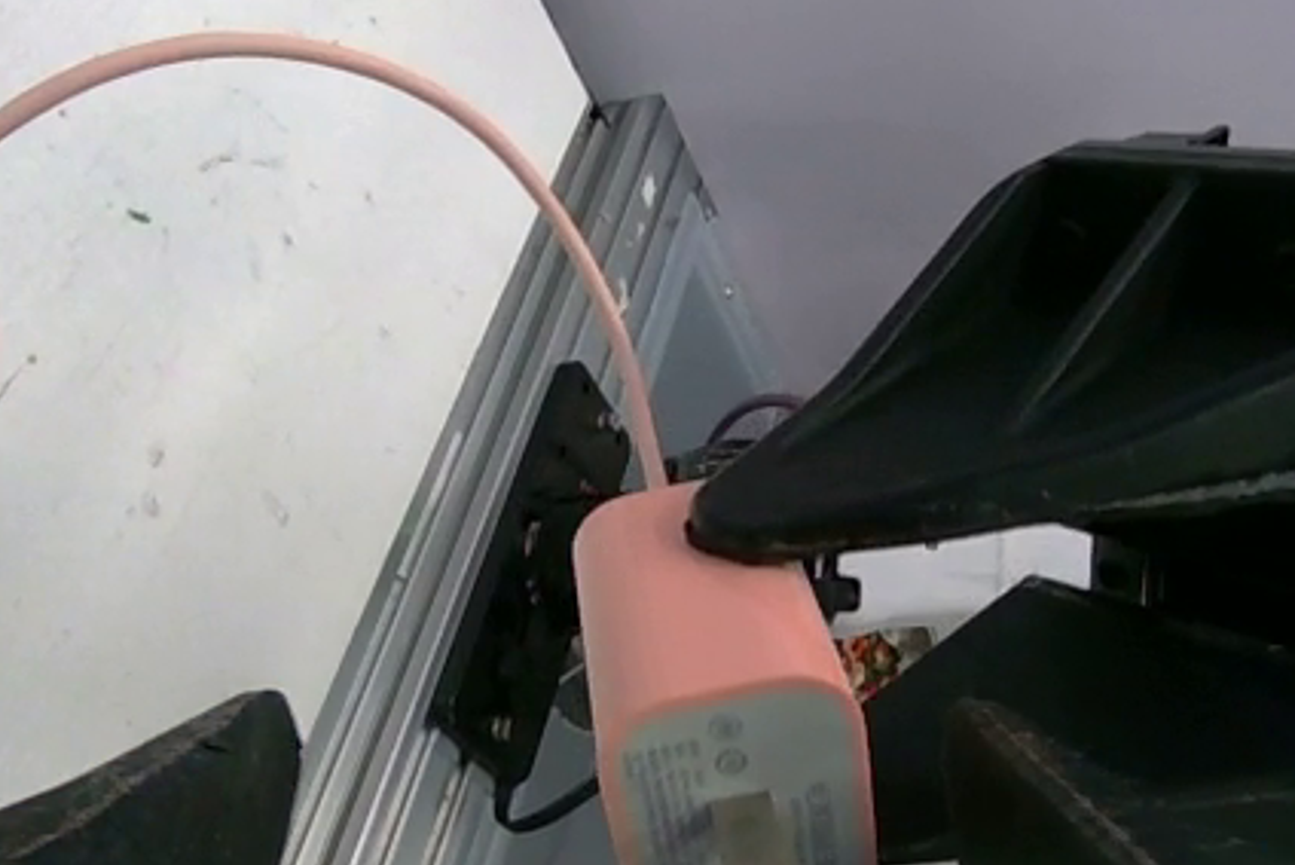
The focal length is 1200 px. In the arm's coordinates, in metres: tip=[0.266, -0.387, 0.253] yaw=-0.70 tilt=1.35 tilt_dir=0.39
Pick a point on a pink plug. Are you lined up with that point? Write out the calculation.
Pink plug: pixel (728, 759)
Going straight down, the gripper lands: left of the image
Error right in the image ≈ -0.020 m (measured in the arm's xy plane; from this camera angle, the point appears right of the landing spot)
Error up in the image ≈ -0.005 m
Image right, in the arm's axes = (cos(yaw), sin(yaw)) = (cos(-0.70), sin(-0.70)) = (0.765, -0.644)
Image up, in the arm's axes = (-sin(yaw), cos(yaw)) = (0.644, 0.765)
Move = error right × image right + error up × image up = -0.020 × (0.765, -0.644) + (-0.005) × (0.644, 0.765) = (-0.019, 0.009) m
Target = tip + move = (0.266, -0.387) + (-0.019, 0.009) = (0.247, -0.378) m
Length of the move = √((-0.019)² + 0.009²) = 0.021 m
Lined up (within 0.02 m)? 0.021 ≥ 0.02, so no
